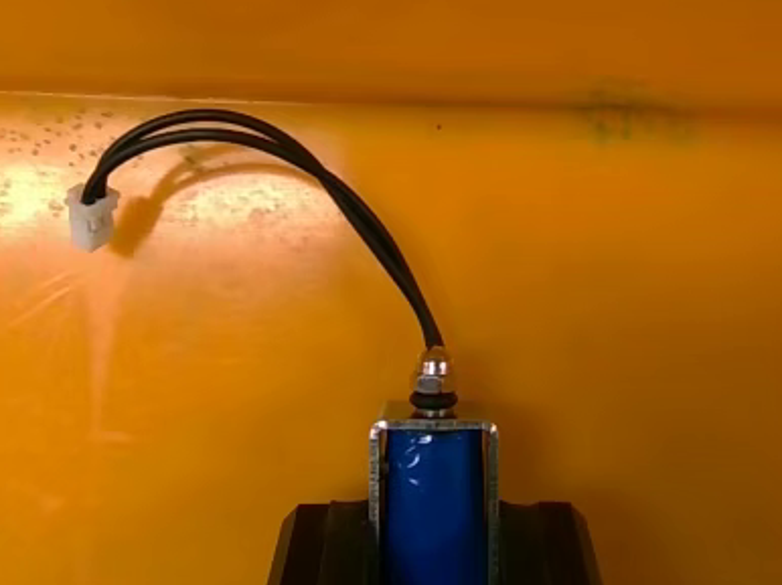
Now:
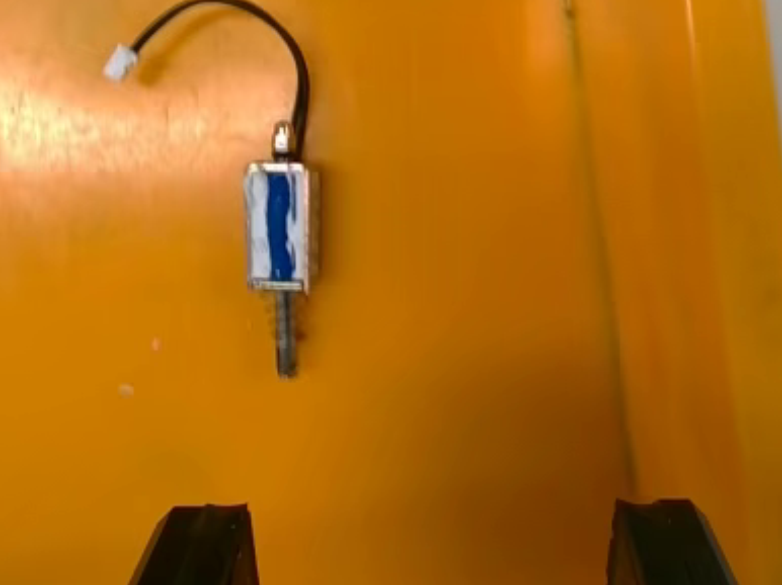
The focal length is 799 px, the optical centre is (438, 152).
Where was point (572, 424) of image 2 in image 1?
out of view
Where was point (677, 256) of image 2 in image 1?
out of view
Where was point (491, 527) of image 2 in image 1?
out of view
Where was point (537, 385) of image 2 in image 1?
out of view
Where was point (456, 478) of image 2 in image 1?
out of view
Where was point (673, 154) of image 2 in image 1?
out of view
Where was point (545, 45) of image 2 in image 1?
out of view
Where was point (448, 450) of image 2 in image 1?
out of view
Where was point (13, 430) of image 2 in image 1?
out of view
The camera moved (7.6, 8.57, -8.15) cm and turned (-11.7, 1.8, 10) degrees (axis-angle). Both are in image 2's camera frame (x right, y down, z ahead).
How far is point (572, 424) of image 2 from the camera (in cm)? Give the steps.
Same point in image 1: out of view, so can't triangulate
Depth ≈ 21.2 cm
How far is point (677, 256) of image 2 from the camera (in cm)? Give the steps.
Same point in image 1: out of view, so can't triangulate
Depth ≈ 16.0 cm
